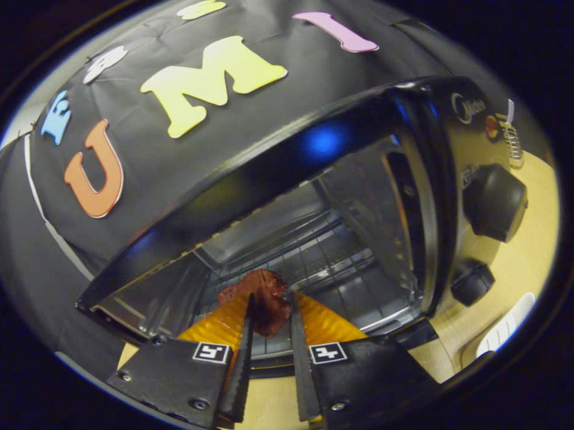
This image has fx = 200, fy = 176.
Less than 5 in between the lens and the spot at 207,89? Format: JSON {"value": false}
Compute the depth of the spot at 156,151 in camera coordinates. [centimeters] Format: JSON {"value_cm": 36.5}
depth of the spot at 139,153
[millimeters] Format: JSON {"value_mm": 353}
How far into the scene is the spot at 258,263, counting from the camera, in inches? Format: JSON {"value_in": 11.5}
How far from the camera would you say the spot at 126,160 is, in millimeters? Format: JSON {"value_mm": 347}
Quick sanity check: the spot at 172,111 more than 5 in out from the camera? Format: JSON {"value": true}
